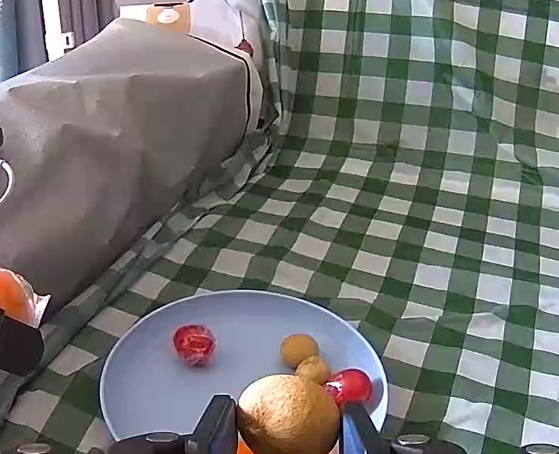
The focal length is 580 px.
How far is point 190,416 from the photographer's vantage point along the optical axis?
0.385 metres

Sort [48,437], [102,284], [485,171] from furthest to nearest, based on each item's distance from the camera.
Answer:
[485,171] > [102,284] > [48,437]

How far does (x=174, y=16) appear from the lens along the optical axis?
74.8 cm

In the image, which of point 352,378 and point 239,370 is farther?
point 239,370

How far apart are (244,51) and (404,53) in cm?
20.6

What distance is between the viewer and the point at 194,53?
2.032 feet

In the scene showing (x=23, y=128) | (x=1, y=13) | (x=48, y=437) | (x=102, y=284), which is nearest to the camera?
(x=48, y=437)

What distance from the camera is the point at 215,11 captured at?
2.472 feet

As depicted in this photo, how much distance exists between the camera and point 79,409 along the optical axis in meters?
0.377

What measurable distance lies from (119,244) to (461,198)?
0.383 meters

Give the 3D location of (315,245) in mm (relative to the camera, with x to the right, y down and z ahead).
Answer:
(36, 18, 577)

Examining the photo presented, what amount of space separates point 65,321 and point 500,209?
0.474m

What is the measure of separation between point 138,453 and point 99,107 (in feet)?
1.481

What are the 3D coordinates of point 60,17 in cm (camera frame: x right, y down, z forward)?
(-35.7, -34.8, 86.9)

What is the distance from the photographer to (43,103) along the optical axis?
47.0 centimetres

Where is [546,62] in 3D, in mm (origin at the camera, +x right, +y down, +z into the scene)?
(327, -210, 651)

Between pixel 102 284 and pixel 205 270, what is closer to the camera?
pixel 102 284

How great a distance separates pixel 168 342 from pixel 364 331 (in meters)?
0.161

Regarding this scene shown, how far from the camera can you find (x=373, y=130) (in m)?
0.731

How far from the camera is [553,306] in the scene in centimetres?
50.1

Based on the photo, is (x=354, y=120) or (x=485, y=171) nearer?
(x=485, y=171)

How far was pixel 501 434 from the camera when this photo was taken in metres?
0.374

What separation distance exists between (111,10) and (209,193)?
26.78 inches
